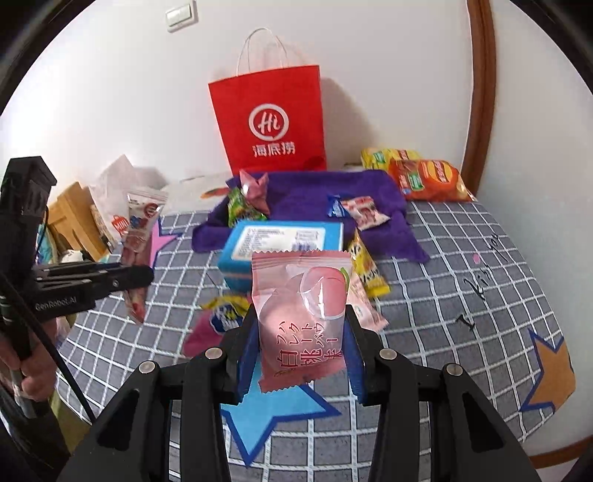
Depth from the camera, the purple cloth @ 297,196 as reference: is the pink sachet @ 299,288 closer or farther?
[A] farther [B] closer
B
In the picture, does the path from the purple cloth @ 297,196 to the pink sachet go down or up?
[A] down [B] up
A
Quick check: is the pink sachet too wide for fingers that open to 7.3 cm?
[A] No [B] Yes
A
